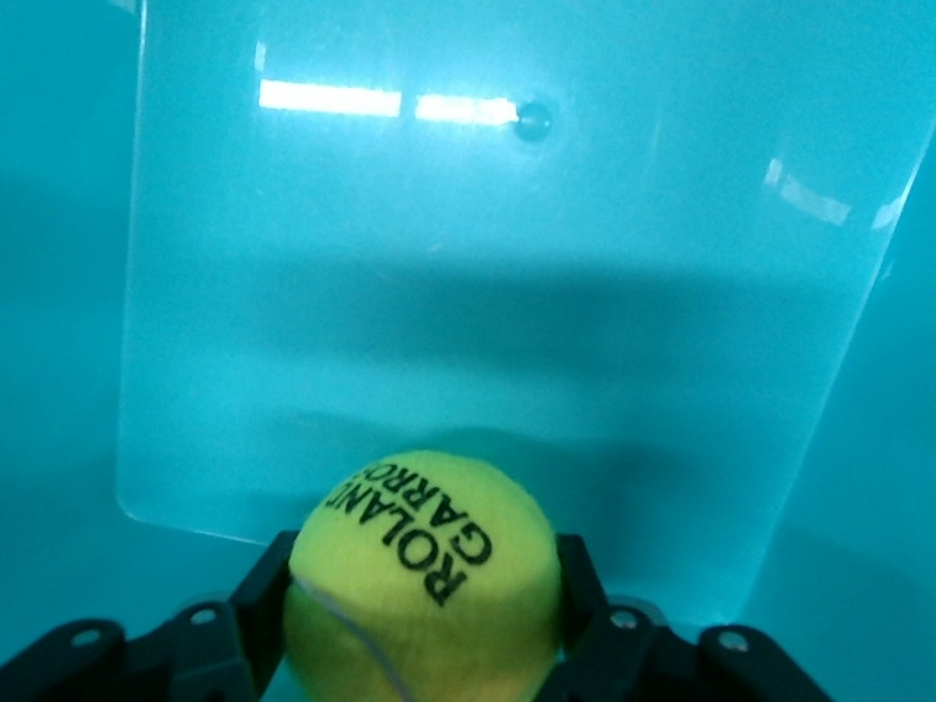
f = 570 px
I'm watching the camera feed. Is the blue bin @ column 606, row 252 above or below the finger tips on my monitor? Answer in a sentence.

The blue bin @ column 606, row 252 appears above the finger tips in the image.

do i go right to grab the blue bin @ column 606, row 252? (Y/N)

Y

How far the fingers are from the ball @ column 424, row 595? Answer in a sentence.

Measured from the fingertips, the ball @ column 424, row 595 is 48 millimetres away.

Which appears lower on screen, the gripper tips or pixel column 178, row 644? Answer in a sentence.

In the 2D image, pixel column 178, row 644 appears lower than the gripper tips.

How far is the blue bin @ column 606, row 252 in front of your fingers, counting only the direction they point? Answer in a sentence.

Moving straight along its axis, the tool tip reaches the level of the blue bin @ column 606, row 252 after 7 millimetres.

